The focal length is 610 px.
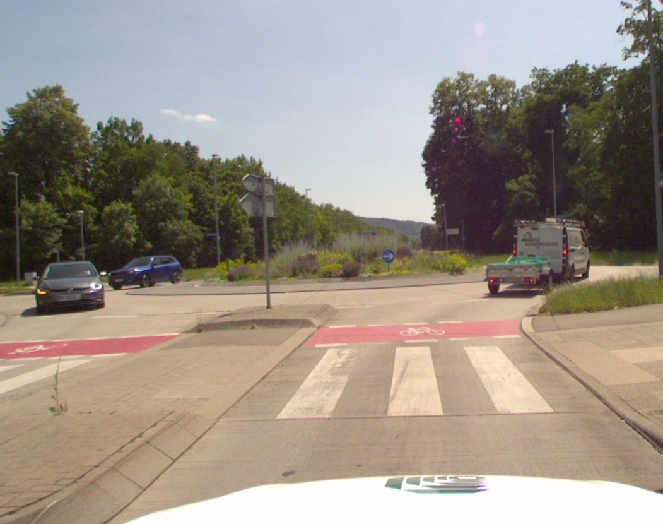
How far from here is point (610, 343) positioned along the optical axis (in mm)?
8037

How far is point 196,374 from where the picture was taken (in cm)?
766

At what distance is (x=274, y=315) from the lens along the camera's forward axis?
12458 millimetres

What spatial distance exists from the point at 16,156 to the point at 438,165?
42.5 metres

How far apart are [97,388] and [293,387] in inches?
88.9

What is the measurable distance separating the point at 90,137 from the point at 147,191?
9.98 metres

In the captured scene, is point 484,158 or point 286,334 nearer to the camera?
point 286,334

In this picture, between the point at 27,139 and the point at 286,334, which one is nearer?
the point at 286,334

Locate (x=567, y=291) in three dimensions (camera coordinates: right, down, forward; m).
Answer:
(5.06, 0.63, 12.40)

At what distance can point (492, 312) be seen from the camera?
42.2 feet

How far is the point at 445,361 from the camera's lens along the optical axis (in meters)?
7.83

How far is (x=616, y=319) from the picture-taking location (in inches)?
404

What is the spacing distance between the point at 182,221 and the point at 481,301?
53.7m

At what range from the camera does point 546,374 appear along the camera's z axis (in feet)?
22.0

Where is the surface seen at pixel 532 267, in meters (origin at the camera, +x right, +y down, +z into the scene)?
(5.44, 0.18, 15.79)

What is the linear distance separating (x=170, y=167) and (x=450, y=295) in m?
60.1

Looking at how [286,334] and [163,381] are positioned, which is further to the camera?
[286,334]

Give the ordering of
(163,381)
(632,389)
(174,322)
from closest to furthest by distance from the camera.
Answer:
1. (632,389)
2. (163,381)
3. (174,322)

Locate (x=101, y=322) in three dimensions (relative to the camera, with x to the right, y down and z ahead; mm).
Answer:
(-5384, 1423, 15975)

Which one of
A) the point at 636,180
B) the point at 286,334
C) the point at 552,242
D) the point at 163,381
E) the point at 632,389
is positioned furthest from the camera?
the point at 636,180

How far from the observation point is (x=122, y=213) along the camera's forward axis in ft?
191

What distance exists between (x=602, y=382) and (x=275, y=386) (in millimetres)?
3506

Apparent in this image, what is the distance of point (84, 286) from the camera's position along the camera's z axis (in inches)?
763
